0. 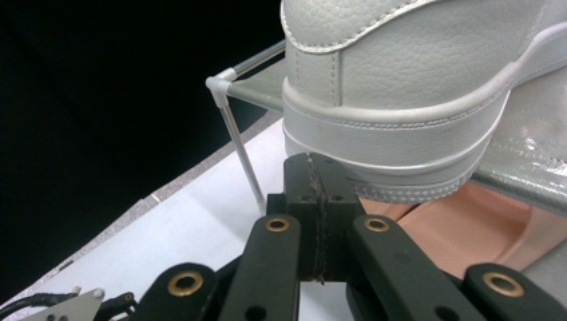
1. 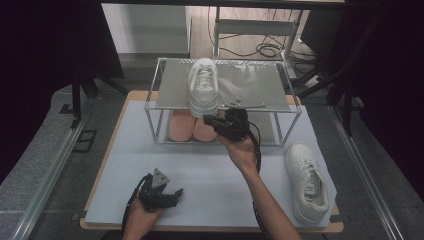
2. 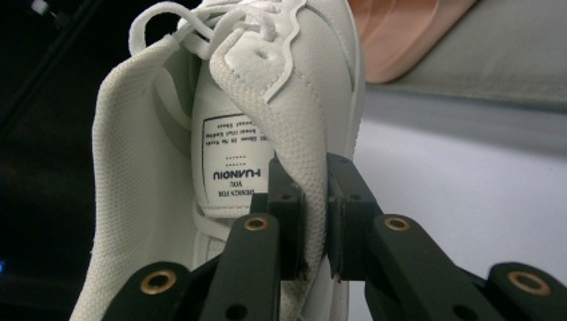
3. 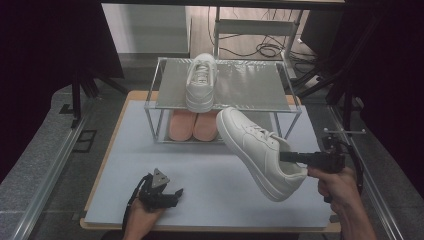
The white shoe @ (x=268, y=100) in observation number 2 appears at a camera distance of 9.0cm.
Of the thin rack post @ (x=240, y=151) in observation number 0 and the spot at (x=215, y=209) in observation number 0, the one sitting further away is the spot at (x=215, y=209) in observation number 0.
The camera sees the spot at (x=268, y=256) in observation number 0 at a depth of 6.0cm.
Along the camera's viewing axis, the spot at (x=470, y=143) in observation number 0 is 8.8cm out.
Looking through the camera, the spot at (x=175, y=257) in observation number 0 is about 36.7cm away.
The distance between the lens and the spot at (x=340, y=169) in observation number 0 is 9.6cm.
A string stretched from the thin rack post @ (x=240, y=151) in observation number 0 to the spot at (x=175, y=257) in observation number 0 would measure 16.6cm.
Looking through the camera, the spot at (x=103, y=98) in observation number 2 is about 9.2cm away.
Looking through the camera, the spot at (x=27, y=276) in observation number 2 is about 109.7cm away.
